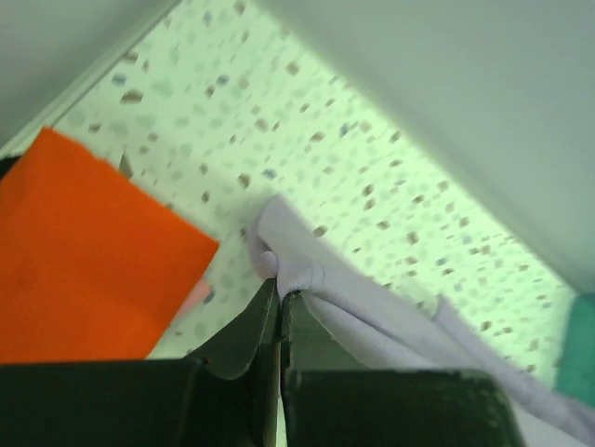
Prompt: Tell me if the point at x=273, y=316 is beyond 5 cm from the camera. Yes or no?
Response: yes

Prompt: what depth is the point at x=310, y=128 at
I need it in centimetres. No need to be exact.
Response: about 55 cm

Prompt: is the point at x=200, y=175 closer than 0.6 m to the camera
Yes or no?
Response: yes

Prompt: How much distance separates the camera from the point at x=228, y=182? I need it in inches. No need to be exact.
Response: about 19 in

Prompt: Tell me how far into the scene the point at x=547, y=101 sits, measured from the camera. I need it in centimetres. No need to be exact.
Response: about 50 cm

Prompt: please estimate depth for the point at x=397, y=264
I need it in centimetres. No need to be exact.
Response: about 58 cm

